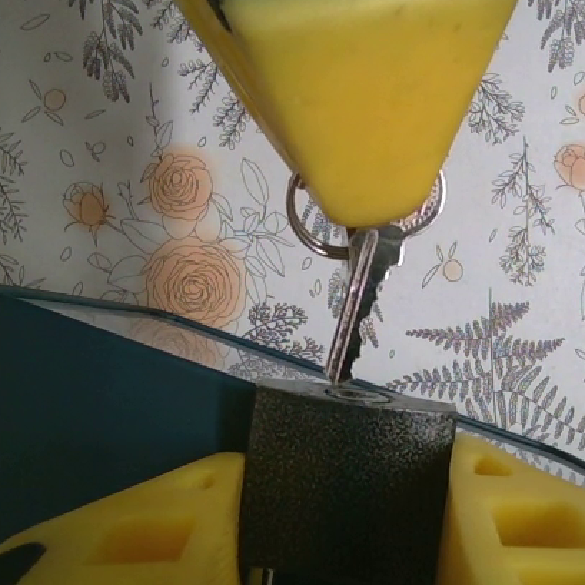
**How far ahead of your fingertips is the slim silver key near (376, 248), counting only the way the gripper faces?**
1.1 cm

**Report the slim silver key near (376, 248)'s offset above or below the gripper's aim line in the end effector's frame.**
3.7 cm up

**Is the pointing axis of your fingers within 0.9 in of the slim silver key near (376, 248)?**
no

